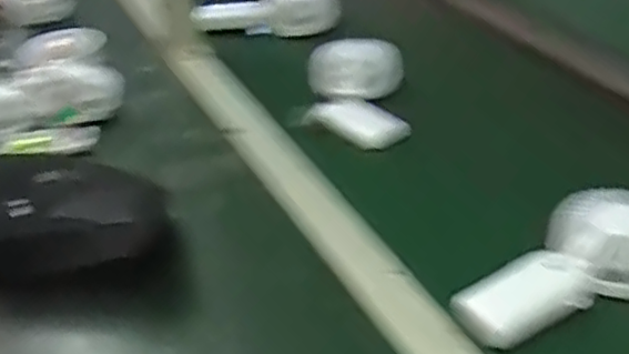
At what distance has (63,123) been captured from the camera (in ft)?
2.539

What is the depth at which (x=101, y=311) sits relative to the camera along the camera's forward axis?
554 millimetres

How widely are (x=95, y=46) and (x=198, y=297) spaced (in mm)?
470

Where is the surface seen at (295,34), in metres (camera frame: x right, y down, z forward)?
(-0.027, -0.204, 1.043)

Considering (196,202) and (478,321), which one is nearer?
(478,321)

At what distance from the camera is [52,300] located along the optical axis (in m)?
0.547

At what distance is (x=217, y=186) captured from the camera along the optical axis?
0.684m

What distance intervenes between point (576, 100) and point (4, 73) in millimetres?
666

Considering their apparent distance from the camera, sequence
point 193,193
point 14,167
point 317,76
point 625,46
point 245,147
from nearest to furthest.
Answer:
point 14,167
point 193,193
point 245,147
point 317,76
point 625,46

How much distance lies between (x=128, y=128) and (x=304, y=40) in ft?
1.135

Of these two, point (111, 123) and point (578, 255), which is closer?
point (578, 255)

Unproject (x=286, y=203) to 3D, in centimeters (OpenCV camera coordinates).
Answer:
(-2.5, 2.4, 65.6)

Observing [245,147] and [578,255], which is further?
[245,147]

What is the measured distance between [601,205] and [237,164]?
32.7cm

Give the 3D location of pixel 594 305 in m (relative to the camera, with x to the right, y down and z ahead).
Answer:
(0.206, 0.095, 0.556)

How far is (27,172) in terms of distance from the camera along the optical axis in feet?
2.027

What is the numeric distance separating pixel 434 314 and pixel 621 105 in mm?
375

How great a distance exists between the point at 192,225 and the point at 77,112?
23.8cm

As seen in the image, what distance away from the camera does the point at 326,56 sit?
0.853 meters

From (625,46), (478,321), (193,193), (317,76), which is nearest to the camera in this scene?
(478,321)

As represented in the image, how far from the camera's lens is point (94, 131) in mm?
783

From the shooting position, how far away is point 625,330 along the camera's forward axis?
1.791ft

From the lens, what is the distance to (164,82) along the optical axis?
88.1 centimetres
